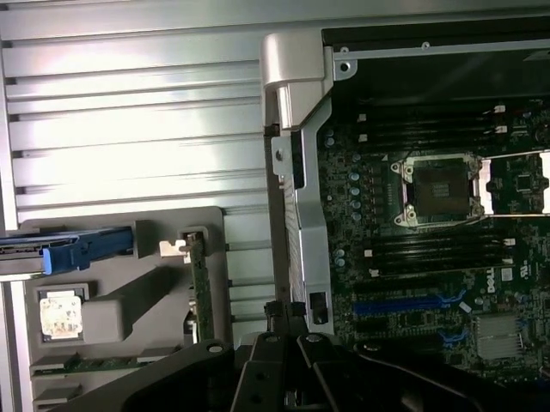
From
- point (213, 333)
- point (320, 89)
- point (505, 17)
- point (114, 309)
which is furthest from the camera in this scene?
point (505, 17)

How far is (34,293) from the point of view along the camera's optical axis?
0.351m

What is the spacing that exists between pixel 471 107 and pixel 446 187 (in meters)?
0.087

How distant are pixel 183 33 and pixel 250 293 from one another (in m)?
0.294

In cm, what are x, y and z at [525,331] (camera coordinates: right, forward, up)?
(27.2, 36.2, -13.2)

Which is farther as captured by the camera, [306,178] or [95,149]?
[95,149]

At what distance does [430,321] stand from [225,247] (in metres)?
0.233

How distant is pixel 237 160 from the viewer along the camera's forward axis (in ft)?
1.216

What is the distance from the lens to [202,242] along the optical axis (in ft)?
1.078

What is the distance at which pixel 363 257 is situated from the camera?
1.152 feet

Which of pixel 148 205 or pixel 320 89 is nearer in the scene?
pixel 320 89

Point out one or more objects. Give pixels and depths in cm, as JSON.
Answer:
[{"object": "gpu", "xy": [202, 287], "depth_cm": 30.9}, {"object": "processor chip", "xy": [63, 312], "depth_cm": 34.9}, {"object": "memory stick", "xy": [95, 364], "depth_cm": 35.3}]

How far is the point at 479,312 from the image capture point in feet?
1.181

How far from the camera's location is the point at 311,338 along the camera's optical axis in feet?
0.361

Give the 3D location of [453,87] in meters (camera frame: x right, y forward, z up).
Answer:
(0.165, 0.309, 0.114)

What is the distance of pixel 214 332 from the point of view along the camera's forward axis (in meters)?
0.351

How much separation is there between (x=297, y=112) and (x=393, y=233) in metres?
0.204

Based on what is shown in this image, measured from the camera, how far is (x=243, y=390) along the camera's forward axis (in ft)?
0.253
